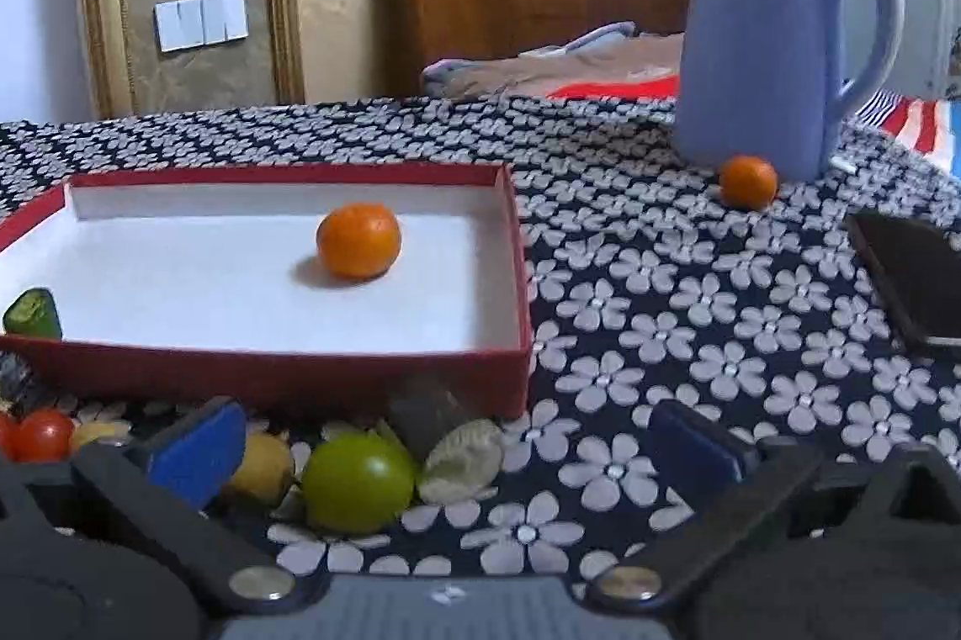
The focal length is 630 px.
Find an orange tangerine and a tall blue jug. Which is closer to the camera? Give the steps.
Orange tangerine: pixel (358, 242), depth ≈ 31.5 cm
Tall blue jug: pixel (777, 39), depth ≈ 43.0 cm
Depths: 31.5 < 43.0
Closer to the camera: orange tangerine
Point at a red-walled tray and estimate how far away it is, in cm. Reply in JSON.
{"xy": [263, 362], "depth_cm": 22.3}
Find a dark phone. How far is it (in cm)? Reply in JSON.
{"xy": [924, 284], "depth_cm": 28.5}
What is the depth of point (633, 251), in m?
0.345
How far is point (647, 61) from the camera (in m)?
1.403
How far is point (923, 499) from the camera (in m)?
0.065
